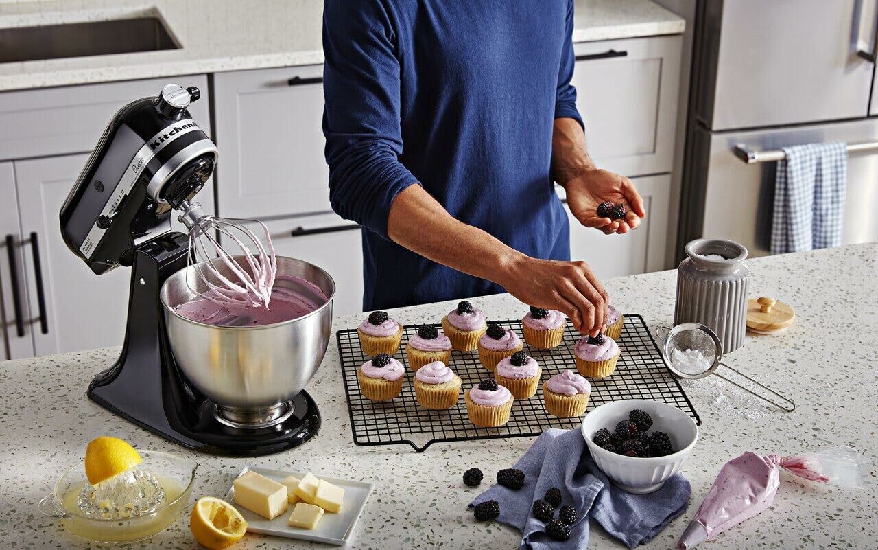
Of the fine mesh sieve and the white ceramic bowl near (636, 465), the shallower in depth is the white ceramic bowl.
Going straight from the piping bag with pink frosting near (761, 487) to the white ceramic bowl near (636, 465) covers 0.15 metres.
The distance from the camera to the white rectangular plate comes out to 1.70 metres.
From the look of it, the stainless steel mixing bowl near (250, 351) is 1.76 metres from the camera.
